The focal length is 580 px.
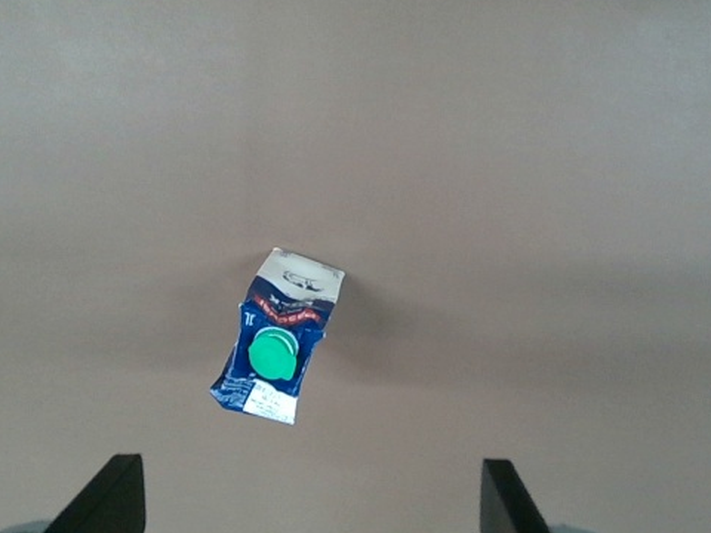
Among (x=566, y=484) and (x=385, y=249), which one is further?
(x=566, y=484)

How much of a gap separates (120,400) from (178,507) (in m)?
0.14

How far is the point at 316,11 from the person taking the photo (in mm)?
517

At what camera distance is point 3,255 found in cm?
57.8

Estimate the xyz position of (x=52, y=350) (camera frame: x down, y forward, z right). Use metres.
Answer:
(0.088, 0.600, -0.319)

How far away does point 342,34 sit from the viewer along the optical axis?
1.708 ft

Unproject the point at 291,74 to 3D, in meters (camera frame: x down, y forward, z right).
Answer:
(-0.178, 0.530, -0.060)

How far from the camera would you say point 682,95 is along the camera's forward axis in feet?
1.72

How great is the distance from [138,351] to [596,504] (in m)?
0.52

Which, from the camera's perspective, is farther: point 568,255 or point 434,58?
point 568,255

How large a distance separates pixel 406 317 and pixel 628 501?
0.32 meters

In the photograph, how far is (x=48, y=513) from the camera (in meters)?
0.65

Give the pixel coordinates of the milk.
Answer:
(276, 351)

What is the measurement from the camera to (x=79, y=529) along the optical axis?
0.12m

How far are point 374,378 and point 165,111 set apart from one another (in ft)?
1.10

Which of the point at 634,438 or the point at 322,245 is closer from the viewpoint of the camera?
the point at 322,245

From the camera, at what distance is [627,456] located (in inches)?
23.93

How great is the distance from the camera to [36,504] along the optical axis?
25.34 inches
